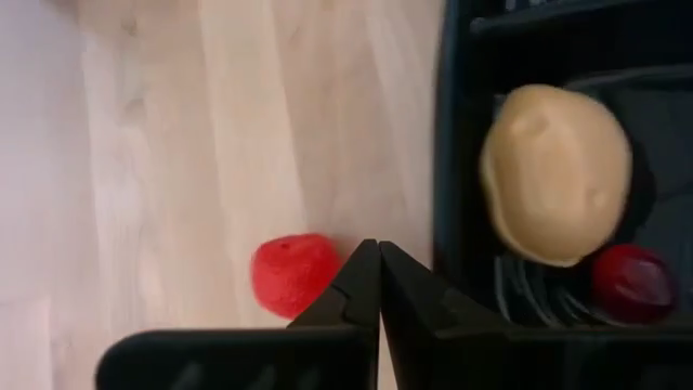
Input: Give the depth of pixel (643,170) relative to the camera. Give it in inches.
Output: about 4.8 in
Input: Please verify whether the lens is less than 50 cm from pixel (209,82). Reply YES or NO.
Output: YES
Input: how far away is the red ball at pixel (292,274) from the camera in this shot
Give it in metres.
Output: about 0.134 m
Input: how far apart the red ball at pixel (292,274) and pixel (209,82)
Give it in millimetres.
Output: about 127 mm
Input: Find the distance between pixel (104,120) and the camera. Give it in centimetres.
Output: about 22.3 cm
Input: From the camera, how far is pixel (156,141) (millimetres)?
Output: about 207 mm
